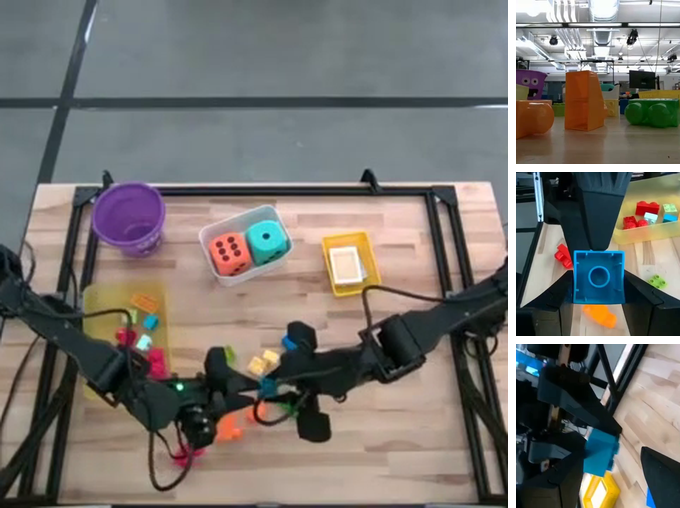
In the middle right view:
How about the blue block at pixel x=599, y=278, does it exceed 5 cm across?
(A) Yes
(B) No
(B)
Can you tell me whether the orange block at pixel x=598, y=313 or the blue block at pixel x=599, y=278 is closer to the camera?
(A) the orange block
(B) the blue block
(B)
